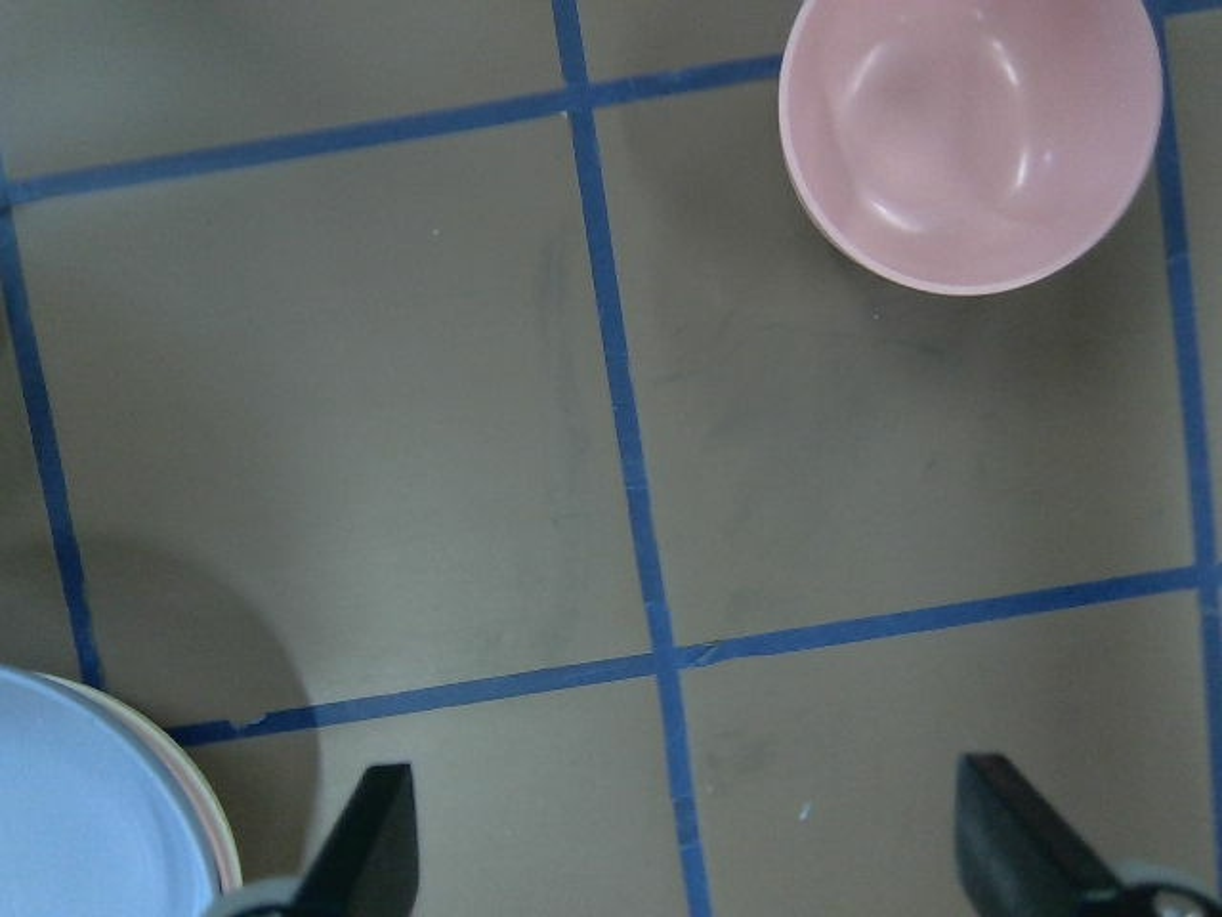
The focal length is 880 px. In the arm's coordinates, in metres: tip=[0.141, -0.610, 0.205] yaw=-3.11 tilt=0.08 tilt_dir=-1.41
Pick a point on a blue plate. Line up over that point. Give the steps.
Blue plate: pixel (104, 839)
Going straight down, the gripper lands at: (651, 589)
Offset right in the picture ≈ -0.236 m
Offset up in the picture ≈ -0.106 m
Picture right, in the arm's axes = (cos(yaw), sin(yaw)) = (cos(-3.11), sin(-3.11)) = (-1.000, -0.032)
Picture up, in the arm's axes = (-sin(yaw), cos(yaw)) = (0.032, -1.000)
Move = offset right · picture right + offset up · picture up = -0.236 · (-1.000, -0.032) + (-0.106) · (0.032, -1.000) = (0.233, 0.114) m
New position = tip + move = (0.141, -0.610) + (0.233, 0.114) = (0.374, -0.496) m
Distance to move = √(0.233² + 0.114²) = 0.259 m
Lined up before the move (within 0.02 m)? 0.259 ≥ 0.02, so no
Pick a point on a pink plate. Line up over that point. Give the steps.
Pink plate: pixel (969, 138)
Going straight down, the gripper lands at: (651, 589)
Offset right in the picture ≈ 0.131 m
Offset up in the picture ≈ 0.185 m
Picture right, in the arm's axes = (cos(yaw), sin(yaw)) = (cos(-3.11), sin(-3.11)) = (-1.000, -0.032)
Picture up, in the arm's axes = (-sin(yaw), cos(yaw)) = (0.032, -1.000)
Move = offset right · picture right + offset up · picture up = 0.131 · (-1.000, -0.032) + 0.185 · (0.032, -1.000) = (-0.125, -0.189) m
New position = tip + move = (0.141, -0.610) + (-0.125, -0.189) = (0.016, -0.799) m
Distance to move = √((-0.125)² + (-0.189)²) = 0.227 m
Lined up before the move (within 0.02 m)? 0.227 ≥ 0.02, so no
